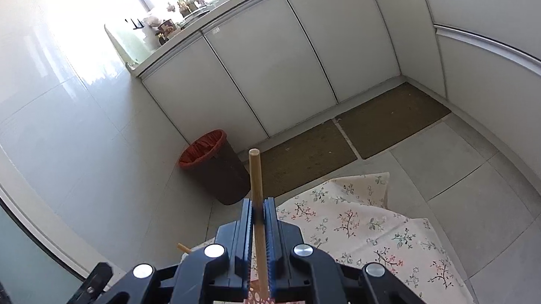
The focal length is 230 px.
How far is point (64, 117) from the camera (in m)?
0.547
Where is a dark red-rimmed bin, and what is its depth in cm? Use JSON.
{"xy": [210, 159], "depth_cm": 94.5}
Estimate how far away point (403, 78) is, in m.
1.041
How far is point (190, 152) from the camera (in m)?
1.117
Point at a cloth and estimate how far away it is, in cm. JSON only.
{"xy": [341, 217], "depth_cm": 42.8}
